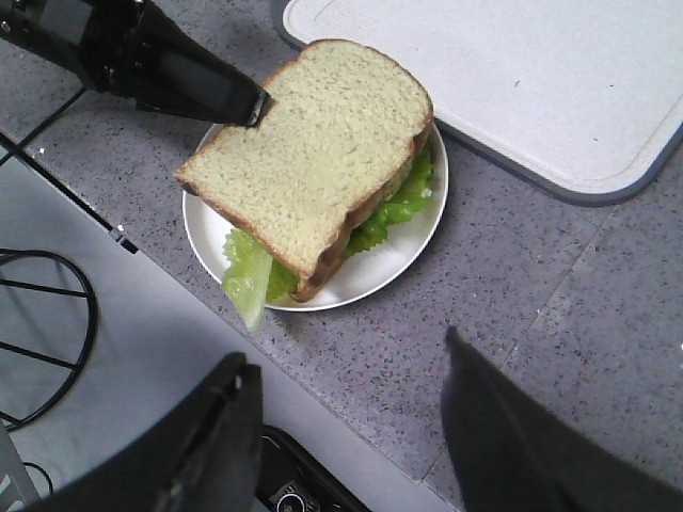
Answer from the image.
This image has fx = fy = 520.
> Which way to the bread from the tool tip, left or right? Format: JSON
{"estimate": "left"}
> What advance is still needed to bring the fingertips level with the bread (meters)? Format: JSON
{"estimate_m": 0.197}
